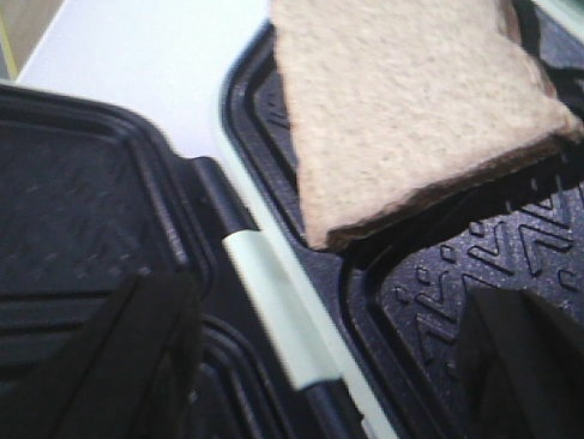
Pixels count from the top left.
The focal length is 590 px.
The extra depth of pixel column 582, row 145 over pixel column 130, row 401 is 106 millimetres.
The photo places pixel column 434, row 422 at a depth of 208 millimetres.
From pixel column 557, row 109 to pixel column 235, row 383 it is 144 millimetres.
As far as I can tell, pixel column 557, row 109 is 176 millimetres from the camera.
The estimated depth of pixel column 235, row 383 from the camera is 218 millimetres.
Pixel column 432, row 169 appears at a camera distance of 200 millimetres.
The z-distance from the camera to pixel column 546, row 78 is 185 millimetres.
